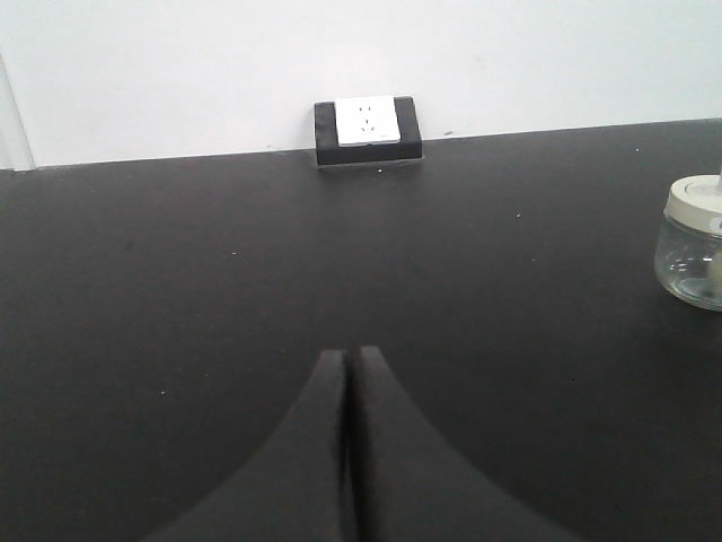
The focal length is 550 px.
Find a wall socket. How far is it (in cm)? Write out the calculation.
Pixel: (367, 121)
Edge pixels: (337, 123), (396, 118)
Span in the image = sqrt((396 - 337)^2 + (123 - 118)^2) = 59 px
Real span: about 8.4 cm
Distance = focal length * real span / span in the image = 550 * 8.4 / 59 = 78.3 cm
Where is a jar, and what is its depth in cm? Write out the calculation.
Pixel: (688, 259)
Edge pixels: (688, 177), (688, 302)
Span in the image = 302 - 177 = 125 px
Real span: about 9.0 cm
Distance = focal length * real span / span in the image = 550 * 9.0 / 125 = 39.6 cm
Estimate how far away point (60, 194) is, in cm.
71.0
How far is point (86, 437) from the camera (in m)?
0.33
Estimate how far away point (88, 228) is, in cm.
60.9
